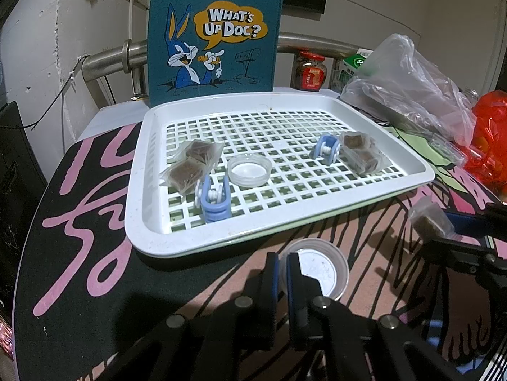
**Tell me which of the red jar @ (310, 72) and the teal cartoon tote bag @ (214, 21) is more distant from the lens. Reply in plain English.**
Between the red jar @ (310, 72) and the teal cartoon tote bag @ (214, 21), the more distant from the lens is the red jar.

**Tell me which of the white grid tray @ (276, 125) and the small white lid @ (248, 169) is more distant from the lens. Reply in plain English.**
Between the white grid tray @ (276, 125) and the small white lid @ (248, 169), the more distant from the lens is the white grid tray.

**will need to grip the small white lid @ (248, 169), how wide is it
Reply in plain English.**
The small white lid @ (248, 169) has a width of 40 millimetres.

